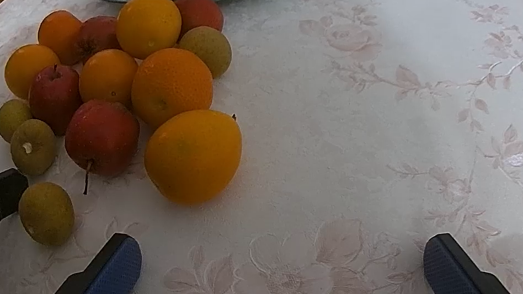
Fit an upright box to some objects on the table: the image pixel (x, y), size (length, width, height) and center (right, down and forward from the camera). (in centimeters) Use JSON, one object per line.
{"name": "orange fruit", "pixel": [194, 155], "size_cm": [3.5, 2.7, 2.6], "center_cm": [-2.2, 0.7, 12.3]}
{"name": "red apple", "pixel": [101, 137], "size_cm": [2.9, 2.2, 2.7], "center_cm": [-6.3, 0.0, 12.9]}

